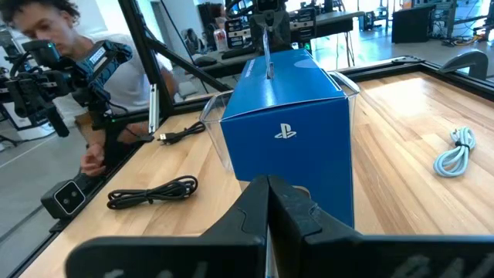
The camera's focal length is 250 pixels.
Question: In the wrist view, how should the gripper be shifted to sit in line with the blue box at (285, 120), in cm?
Answer: 0.9 centimeters to the right and 2.2 centimeters up.

Question: How much farther forward along the approach axis is the blue box than the fingertips, in cm?
Answer: 2.3 centimeters.

